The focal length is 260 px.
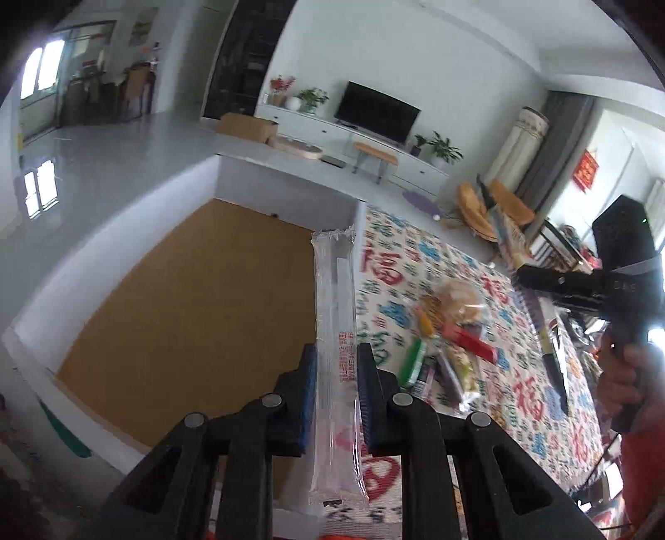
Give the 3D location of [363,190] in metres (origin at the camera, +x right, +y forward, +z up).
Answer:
(0.248, 2.212, 0.865)

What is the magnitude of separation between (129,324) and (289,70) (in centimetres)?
316.5

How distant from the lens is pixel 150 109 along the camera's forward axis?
2.375 m

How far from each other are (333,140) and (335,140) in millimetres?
19

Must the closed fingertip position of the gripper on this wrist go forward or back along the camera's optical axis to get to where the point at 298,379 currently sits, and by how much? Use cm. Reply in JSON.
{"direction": "back", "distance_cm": 3.3}

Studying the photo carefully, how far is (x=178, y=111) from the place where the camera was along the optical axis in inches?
103.24

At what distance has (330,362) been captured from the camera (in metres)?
0.122

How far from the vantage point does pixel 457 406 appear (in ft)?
1.059

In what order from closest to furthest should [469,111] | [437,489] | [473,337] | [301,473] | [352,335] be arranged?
1. [437,489]
2. [352,335]
3. [301,473]
4. [473,337]
5. [469,111]

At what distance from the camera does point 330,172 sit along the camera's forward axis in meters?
2.304

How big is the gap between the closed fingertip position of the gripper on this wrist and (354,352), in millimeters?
11

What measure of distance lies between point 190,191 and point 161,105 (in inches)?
160.50

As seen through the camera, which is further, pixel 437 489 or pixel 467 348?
pixel 467 348

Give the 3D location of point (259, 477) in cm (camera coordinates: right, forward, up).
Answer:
(-2.0, 5.0, -4.9)

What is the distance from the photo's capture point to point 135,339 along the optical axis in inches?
8.88

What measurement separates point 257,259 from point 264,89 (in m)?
2.946

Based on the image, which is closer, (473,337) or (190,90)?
(473,337)

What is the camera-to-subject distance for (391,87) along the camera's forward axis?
7.019 ft

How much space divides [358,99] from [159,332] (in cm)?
297.2

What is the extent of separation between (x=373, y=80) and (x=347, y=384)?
121.19 inches

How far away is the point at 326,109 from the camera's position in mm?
2421

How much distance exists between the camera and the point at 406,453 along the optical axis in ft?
0.204

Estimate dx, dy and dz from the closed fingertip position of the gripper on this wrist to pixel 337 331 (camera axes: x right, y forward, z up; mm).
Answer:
(1, 1, 11)

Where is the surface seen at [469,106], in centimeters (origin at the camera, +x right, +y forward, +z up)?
(150.2, 207.1, 202.0)

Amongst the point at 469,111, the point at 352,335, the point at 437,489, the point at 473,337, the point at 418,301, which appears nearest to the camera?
the point at 437,489

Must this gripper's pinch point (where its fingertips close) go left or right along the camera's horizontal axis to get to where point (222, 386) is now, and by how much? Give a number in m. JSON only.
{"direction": "left", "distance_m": 0.120}

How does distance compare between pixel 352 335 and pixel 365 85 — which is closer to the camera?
pixel 352 335
